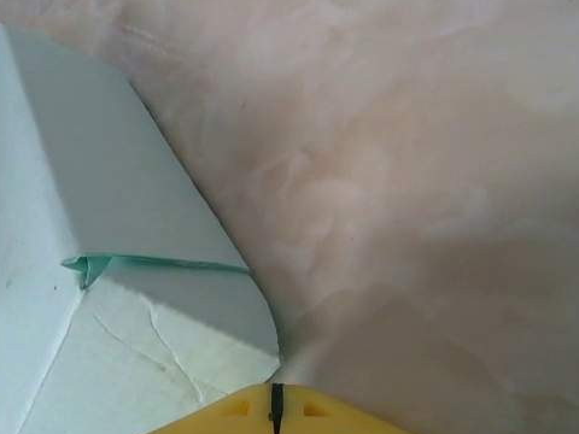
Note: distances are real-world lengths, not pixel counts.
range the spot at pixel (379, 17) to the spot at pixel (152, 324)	74 millimetres.
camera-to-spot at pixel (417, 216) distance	86 millimetres.
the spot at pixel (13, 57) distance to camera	128 millimetres.
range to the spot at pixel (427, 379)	81 millimetres.
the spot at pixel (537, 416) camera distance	68 millimetres.
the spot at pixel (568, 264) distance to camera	68 millimetres.
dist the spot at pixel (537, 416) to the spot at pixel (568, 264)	23 millimetres.
